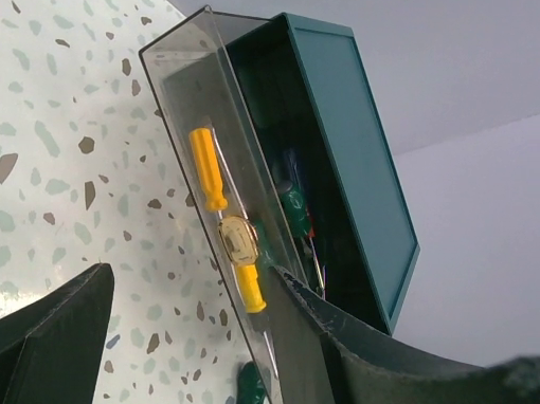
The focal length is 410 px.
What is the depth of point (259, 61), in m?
0.47
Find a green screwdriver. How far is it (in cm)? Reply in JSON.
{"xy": [251, 392], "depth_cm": 44.0}
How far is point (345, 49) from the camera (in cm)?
51.4
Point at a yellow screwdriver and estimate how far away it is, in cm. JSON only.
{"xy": [237, 233], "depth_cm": 30.3}
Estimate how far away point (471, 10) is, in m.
0.57
